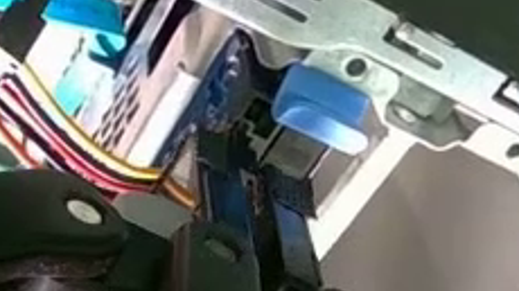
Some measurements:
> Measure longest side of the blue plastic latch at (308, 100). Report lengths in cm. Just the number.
1.6
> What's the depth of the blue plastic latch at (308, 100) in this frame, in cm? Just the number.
15.3
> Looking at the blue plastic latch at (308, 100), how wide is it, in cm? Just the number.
1.0
